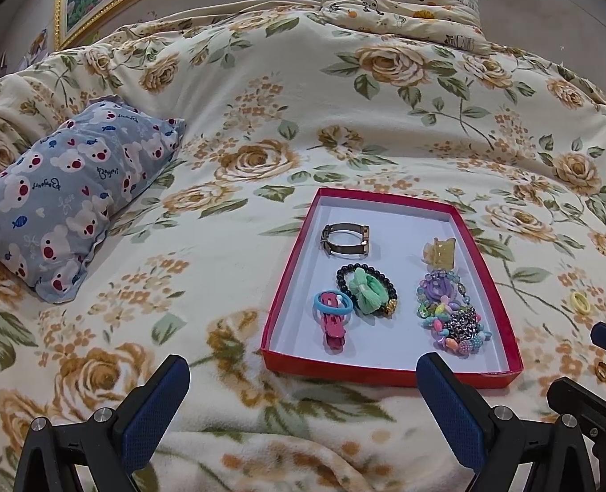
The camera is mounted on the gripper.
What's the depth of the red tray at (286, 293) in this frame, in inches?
9.9
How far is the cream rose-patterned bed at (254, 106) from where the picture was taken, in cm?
57.6
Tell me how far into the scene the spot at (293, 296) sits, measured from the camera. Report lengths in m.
0.262
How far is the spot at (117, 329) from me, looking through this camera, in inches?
10.4
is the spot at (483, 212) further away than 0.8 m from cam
No
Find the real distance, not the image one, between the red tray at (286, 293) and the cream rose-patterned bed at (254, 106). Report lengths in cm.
50.5
